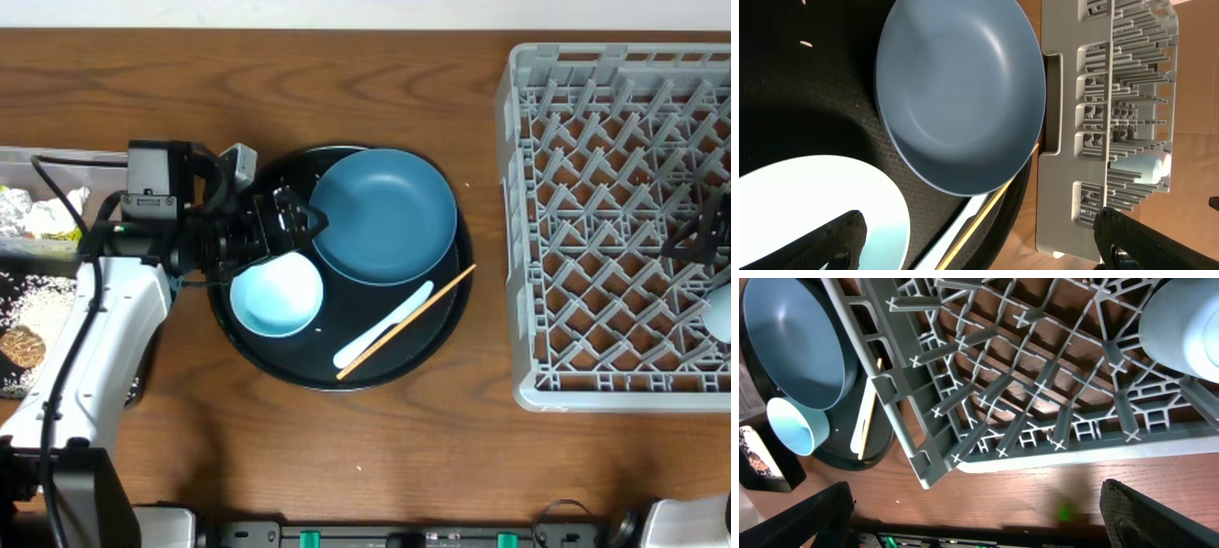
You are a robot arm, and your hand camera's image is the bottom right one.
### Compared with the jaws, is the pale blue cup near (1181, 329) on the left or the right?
Right, that's it.

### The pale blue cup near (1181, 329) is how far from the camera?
14.0 centimeters or so.

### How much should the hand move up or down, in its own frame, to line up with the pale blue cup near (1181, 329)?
Move 5.6 centimeters up.

